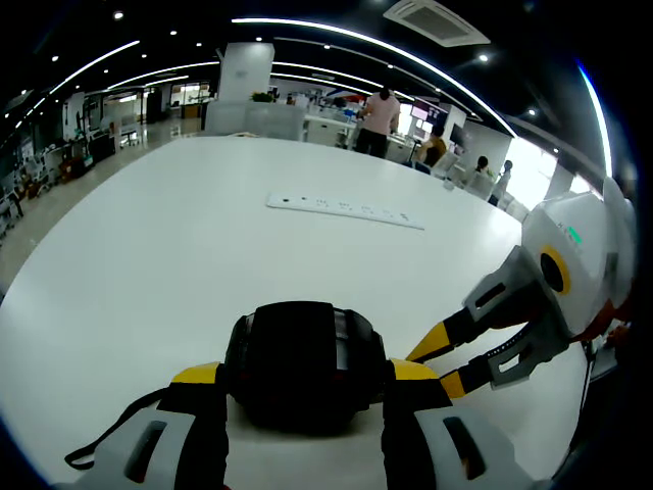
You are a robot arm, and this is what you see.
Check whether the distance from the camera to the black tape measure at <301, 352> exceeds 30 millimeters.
yes
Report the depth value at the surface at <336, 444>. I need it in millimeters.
107 millimeters
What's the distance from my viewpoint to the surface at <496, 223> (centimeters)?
65.2 centimeters
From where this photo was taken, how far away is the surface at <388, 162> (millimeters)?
811 millimeters
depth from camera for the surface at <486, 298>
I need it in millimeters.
124 millimeters
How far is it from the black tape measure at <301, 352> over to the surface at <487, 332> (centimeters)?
27.5 centimeters
